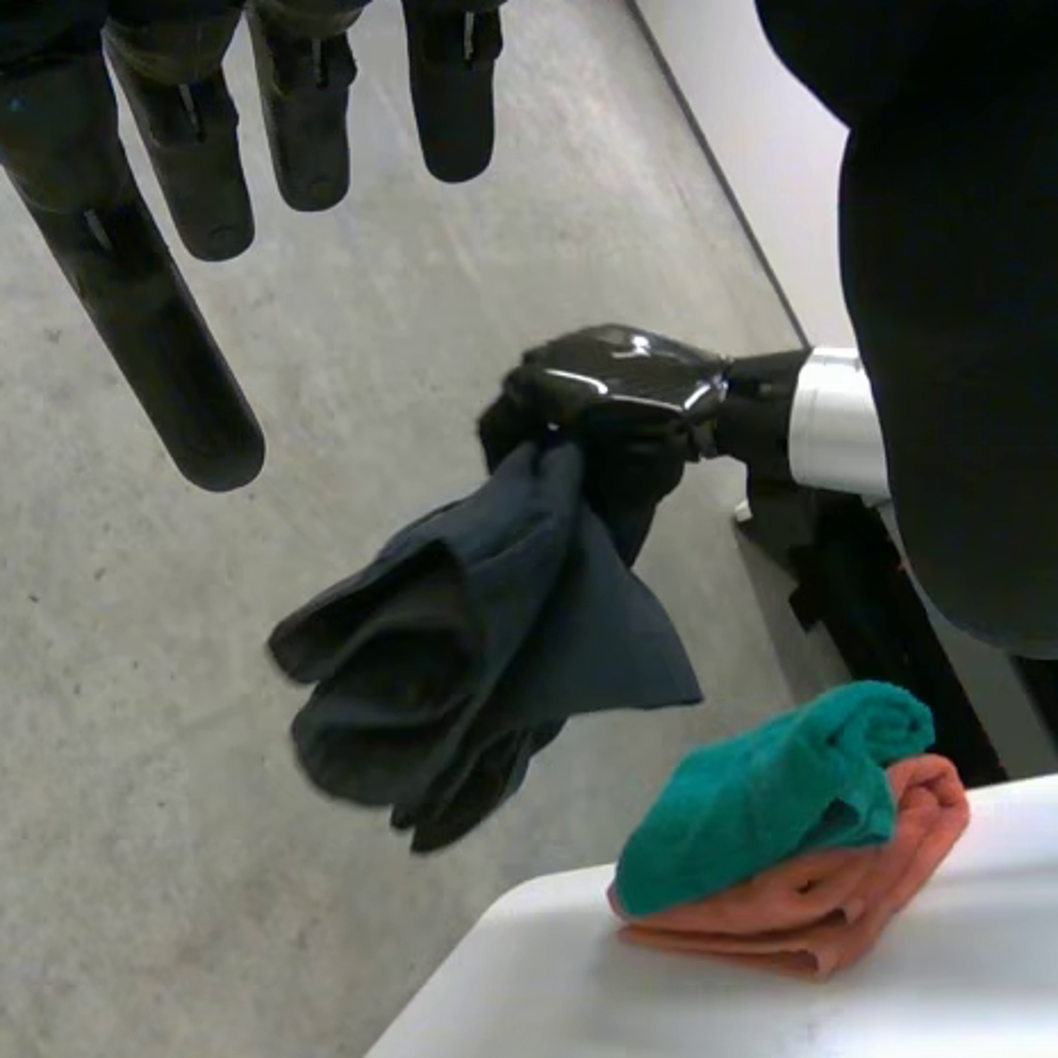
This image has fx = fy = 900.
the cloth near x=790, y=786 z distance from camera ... 55 centimetres
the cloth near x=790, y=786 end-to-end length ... 22 centimetres
